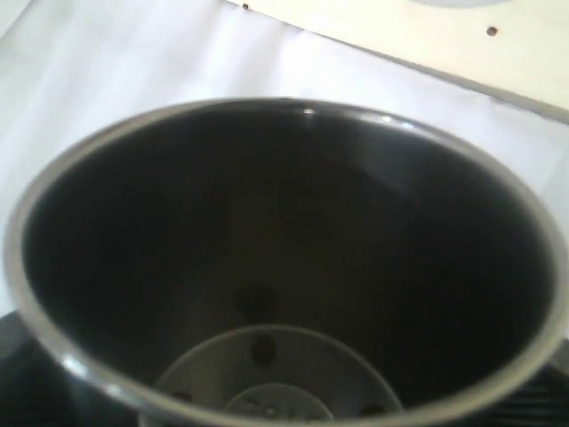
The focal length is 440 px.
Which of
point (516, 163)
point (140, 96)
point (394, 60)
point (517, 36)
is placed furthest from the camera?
point (140, 96)

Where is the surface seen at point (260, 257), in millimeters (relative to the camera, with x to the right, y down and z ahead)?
(-6, 19, 127)

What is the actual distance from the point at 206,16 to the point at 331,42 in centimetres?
17.2

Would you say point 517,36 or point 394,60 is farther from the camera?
point 394,60

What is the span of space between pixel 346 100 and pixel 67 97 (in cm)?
35.7

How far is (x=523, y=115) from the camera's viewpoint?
17.76 inches

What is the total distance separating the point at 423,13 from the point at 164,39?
1.094ft

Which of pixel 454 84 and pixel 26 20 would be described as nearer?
pixel 454 84

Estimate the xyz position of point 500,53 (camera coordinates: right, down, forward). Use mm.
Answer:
(200, -128, 406)

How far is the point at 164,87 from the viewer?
0.55m

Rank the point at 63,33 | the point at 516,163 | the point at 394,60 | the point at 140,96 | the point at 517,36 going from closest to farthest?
1. the point at 517,36
2. the point at 516,163
3. the point at 394,60
4. the point at 140,96
5. the point at 63,33

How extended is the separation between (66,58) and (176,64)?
161 mm

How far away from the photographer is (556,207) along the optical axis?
0.42 meters

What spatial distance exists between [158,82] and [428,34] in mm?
324

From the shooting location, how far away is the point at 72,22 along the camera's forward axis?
2.022 ft

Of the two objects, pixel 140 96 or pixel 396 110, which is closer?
pixel 396 110

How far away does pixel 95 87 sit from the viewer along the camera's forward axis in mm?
566

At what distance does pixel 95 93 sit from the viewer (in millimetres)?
563

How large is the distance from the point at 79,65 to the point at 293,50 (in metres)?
0.29

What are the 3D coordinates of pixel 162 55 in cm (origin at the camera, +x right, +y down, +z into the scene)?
(-15.5, -17.8, 56.8)

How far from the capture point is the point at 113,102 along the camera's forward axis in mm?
555

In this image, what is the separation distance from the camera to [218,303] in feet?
0.42

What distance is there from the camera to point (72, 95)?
0.57m
